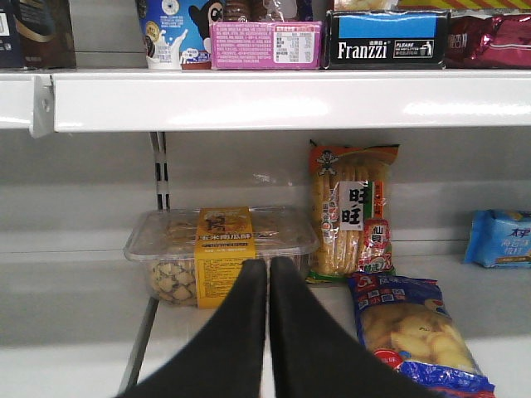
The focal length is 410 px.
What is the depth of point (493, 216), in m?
0.62
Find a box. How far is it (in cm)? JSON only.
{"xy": [161, 244], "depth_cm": 51.4}
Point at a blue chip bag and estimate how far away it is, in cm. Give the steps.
Pixel: (500, 234)
Opposite edges: (497, 210), (497, 267)
Size in pixels = 267 - 210 = 57 px
Actual size: about 8.8 cm
Distance = focal length * actual size / size in pixels = 410 * 8.8 / 57 = 63.3 cm
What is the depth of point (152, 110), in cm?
22.3
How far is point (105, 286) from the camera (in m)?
0.59
